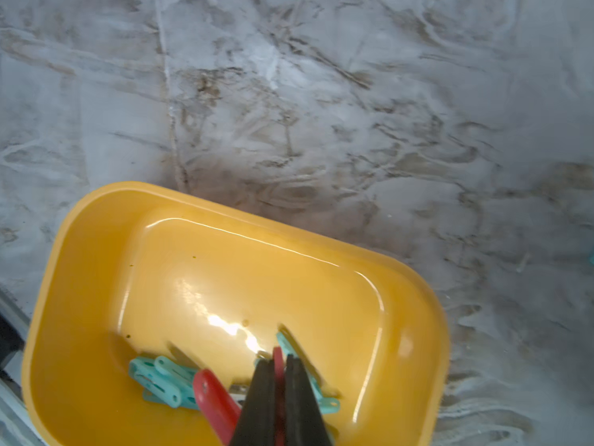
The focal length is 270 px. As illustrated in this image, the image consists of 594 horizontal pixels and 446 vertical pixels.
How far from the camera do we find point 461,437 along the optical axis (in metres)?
0.22

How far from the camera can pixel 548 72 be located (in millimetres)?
227

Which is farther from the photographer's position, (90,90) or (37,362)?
(90,90)

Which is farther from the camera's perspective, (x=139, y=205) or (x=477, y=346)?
(x=477, y=346)

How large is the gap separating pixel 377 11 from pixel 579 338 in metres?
0.29

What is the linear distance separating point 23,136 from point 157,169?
0.13m

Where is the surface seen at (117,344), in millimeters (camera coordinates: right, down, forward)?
(-151, 95, 216)

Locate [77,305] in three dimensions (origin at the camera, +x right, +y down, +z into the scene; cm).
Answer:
(-15.6, 5.5, 18.1)

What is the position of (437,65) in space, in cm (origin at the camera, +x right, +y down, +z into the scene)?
(11.5, -12.0, 22.6)

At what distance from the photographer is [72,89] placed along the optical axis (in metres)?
0.22

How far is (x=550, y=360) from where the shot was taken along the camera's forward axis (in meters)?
0.22

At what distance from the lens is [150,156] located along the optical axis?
224mm

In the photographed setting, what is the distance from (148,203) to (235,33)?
153 millimetres

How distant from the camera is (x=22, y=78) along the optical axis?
22.4cm

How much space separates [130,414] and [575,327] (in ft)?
1.14

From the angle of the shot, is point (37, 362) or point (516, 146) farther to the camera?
point (516, 146)

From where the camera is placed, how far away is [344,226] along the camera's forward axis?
22.5 cm

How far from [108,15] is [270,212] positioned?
21.6 cm

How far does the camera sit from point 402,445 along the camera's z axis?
0.563ft

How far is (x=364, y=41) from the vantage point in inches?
8.91

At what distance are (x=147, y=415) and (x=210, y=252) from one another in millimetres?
121
